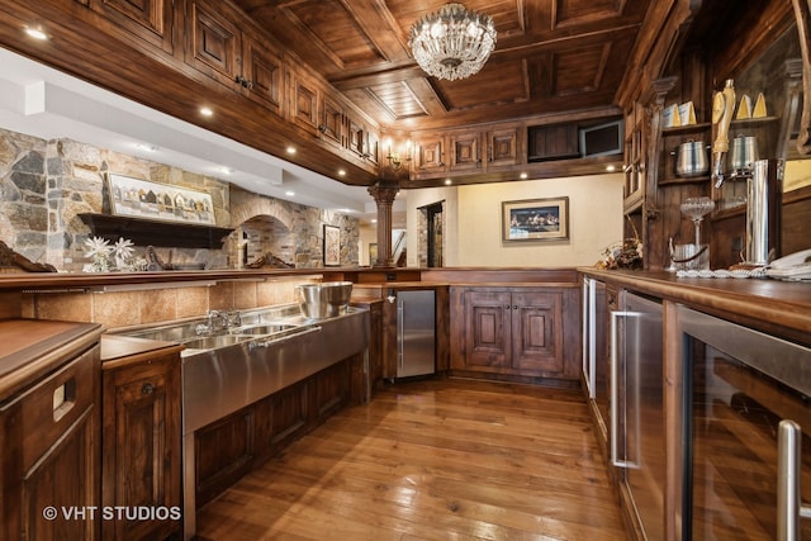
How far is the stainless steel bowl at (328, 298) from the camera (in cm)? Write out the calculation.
Endpoints: (297, 295), (352, 289)
True span ≈ 39.2 cm
Span in pixels = √((352 - 297)² + (295 - 289)²) = 55 px
Focal length ≈ 390 px
Distance from the camera = focal length × true span / span in pixels = 390 × 39.2 / 55 = 278.0 cm
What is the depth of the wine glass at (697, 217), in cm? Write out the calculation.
Endpoints: (711, 198), (694, 244)
True span ≈ 21.9 cm
Span in pixels = √((711 - 694)² + (244 - 198)²) = 49 px
Distance from the camera = focal length × true span / span in pixels = 390 × 21.9 / 49 = 174.3 cm
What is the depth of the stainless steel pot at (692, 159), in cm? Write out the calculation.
Endpoints: (692, 140), (692, 177)
True span ≈ 22.0 cm
Span in pixels = 177 - 140 = 37 px
Distance from the camera = focal length × true span / span in pixels = 390 × 22.0 / 37 = 231.9 cm
